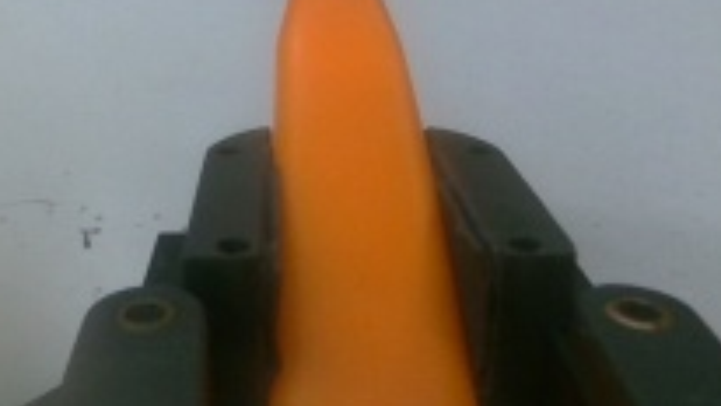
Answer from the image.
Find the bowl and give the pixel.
I can't spot any bowl.
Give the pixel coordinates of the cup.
I don't see any cup in this image.
